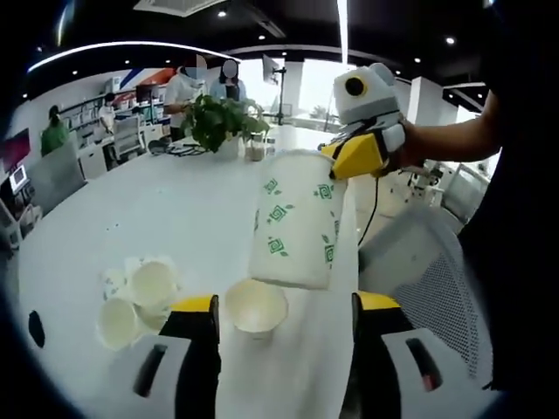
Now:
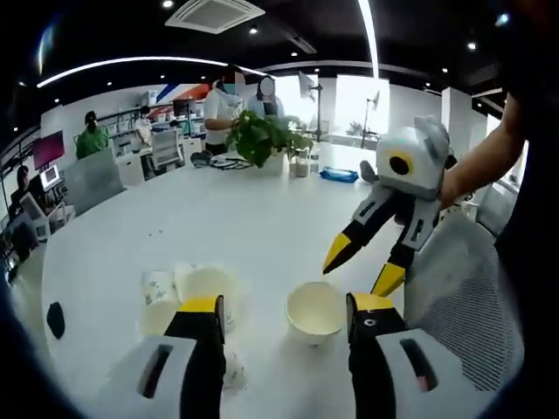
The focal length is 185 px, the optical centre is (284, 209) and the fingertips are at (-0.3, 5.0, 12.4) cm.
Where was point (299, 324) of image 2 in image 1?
[236, 318]
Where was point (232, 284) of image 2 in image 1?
[174, 277]
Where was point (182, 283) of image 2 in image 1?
[132, 278]
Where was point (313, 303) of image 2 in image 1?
[251, 298]
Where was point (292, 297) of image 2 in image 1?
[231, 291]
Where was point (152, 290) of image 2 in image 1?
[107, 287]
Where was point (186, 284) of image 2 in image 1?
[135, 279]
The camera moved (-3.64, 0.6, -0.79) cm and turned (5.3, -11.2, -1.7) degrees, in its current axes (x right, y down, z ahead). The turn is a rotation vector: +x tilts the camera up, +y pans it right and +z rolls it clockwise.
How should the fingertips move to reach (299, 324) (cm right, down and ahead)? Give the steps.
Same point in image 1: (236, 318)
Lens distortion: too large to triangulate
Depth ≈ 18.7 cm
Right of the camera ≈ 1.7 cm
Down from the camera ≈ 13.6 cm
Offset = (right, down, depth) - fingertips = (1.7, 13.6, 18.7) - (-0.3, 5.0, 12.4) = (2.0, 8.6, 6.3) cm
Is that point where the fingertips would close? no
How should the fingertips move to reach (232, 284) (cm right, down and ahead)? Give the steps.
Same point in image 1: (174, 277)
Lens distortion: too large to triangulate
Depth ≈ 21.7 cm
Right of the camera ≈ -6.6 cm
Down from the camera ≈ 9.7 cm
Offset = (right, down, depth) - fingertips = (-6.6, 9.7, 21.7) - (-0.3, 5.0, 12.4) = (-6.3, 4.7, 9.3) cm
Is that point where the fingertips would close? no
